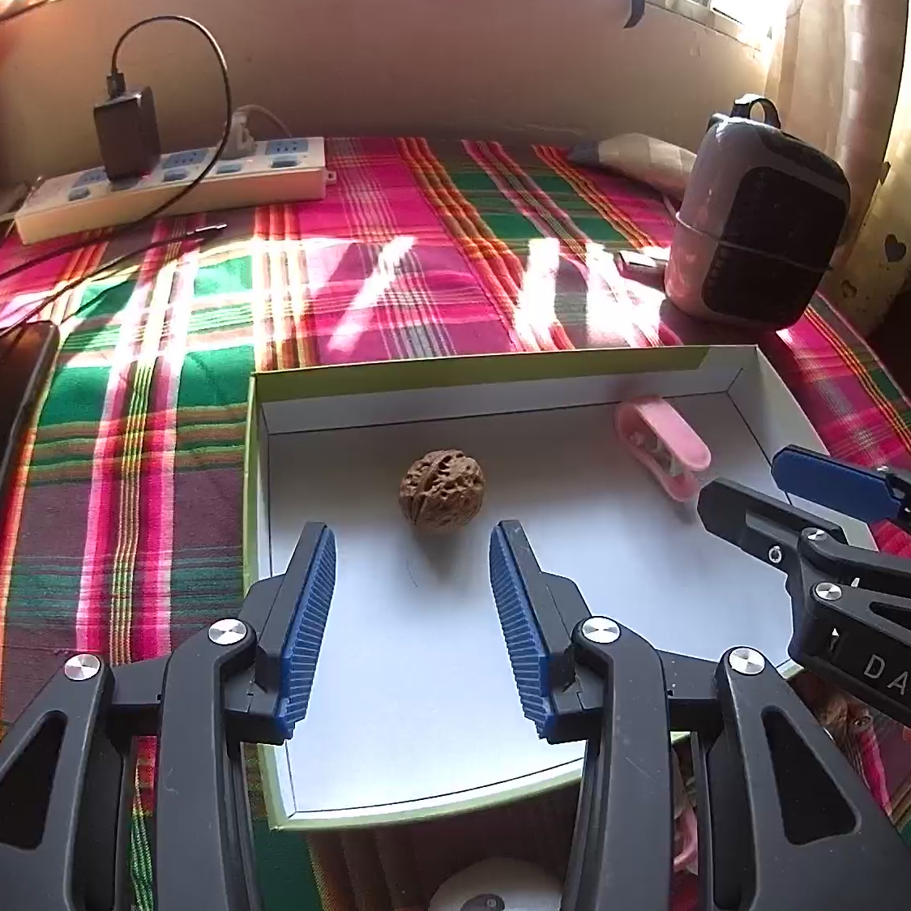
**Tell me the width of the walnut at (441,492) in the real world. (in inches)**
Looks like 1.1 in.

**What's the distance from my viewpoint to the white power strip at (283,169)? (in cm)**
31.5 cm or so.

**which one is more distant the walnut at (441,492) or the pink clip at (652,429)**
The more distant is the pink clip.

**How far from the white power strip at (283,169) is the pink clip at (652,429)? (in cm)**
Straight line: 28.9 cm.

